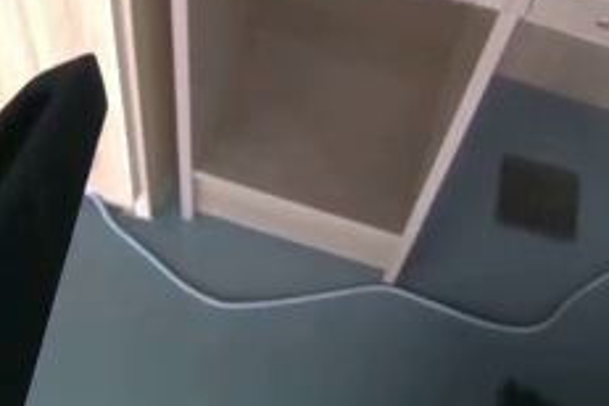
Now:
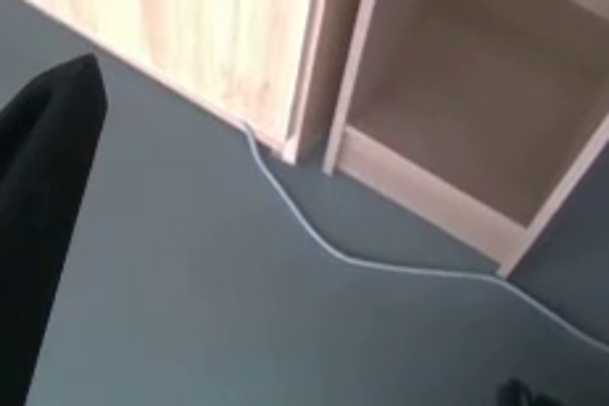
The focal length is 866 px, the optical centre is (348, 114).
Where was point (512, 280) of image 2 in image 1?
[400, 284]
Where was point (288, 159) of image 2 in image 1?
[143, 214]
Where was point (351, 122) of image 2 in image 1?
[199, 168]
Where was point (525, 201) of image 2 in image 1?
[395, 207]
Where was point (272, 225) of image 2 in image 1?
[140, 289]
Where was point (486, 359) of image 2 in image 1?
[389, 373]
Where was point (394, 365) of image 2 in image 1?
[297, 404]
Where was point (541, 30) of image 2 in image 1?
[375, 22]
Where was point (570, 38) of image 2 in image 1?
[406, 24]
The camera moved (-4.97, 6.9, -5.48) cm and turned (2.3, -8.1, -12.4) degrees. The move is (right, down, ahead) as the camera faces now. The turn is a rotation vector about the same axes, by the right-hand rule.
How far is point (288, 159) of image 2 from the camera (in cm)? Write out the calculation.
Match in image 1: (143, 214)
Lens distortion: small
With the camera's turn undone = (143, 214) rotated by (-2.3, 8.1, 12.4) degrees = (247, 214)
Parallax in y = 214 - 159 = 55 px
Pixels from centre = 214 - 114 = 100 px
Depth = (focal length · move down - pixels from centre · move ahead) / parallax = (866 · 6.9 - 100 · (-5.48)) / 55 = (5975.4 - (-548)) / 55 = 6523.4 / 55 = 118.6 cm
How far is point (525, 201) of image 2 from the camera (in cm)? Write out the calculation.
Match in image 1: (395, 207)
Lens distortion: small
With the camera's turn undone = (395, 207) rotated by (-2.3, 8.1, 12.4) degrees = (494, 265)
Parallax in y = 265 - 201 = 64 px
Pixels from centre = 265 - 114 = 151 px
Depth = (focal length · move down - pixels from centre · move ahead) / parallax = (866 · 6.9 - 151 · (-5.48)) / 64 = (5975.4 - (-827.48)) / 64 = 6802.88 / 64 = 106.3 cm
